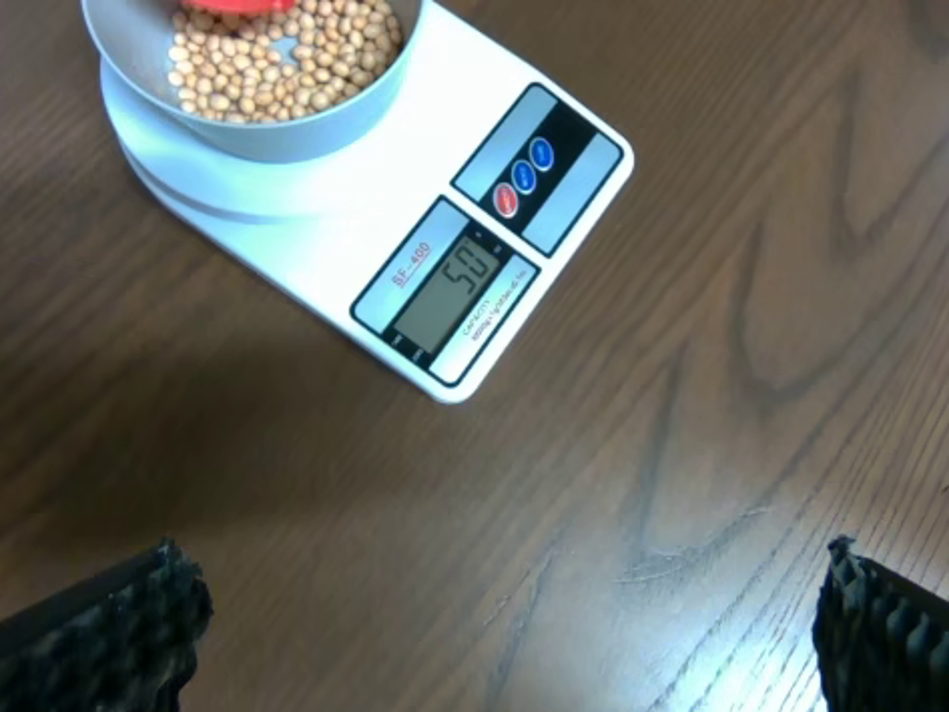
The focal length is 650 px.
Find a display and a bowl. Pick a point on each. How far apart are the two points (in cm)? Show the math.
Display: at (464, 273), depth ≈ 28.2 cm
Bowl: at (322, 131), depth ≈ 23.3 cm
Gap in the image plane ≈ 6.5 cm
Depth gap = 28.2 - 23.3 = 4.9 cm
Straight-line distance = √(gap in the image plane² + depth gap²) = √(6.5² + 4.9²) = 8.1 cm
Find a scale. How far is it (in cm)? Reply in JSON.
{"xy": [416, 231], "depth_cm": 28.0}
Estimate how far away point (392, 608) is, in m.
0.266
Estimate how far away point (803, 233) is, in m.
0.327
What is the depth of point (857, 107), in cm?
34.8
